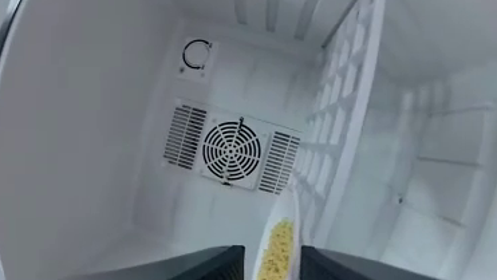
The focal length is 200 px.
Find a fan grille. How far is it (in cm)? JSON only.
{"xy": [232, 144], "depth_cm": 27.7}
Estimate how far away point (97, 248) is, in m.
0.192
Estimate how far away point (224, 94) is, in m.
0.278
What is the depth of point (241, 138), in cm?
27.8
